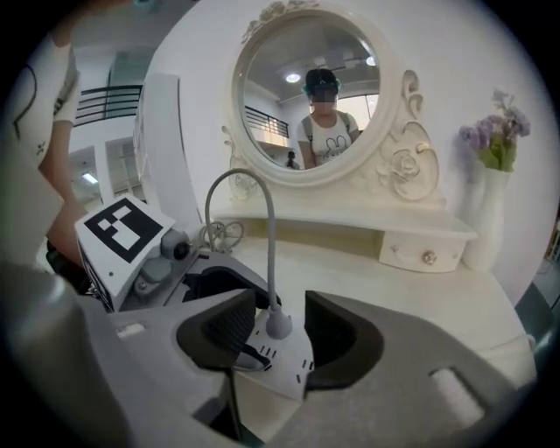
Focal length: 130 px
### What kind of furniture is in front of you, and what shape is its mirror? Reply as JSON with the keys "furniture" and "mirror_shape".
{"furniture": "dressing table", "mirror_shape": "oval"}

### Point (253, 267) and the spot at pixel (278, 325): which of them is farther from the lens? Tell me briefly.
point (253, 267)

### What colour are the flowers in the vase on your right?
Pale purple

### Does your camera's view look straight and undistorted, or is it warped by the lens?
It is warped by a wide fisheye lens, with dark rounded corners.

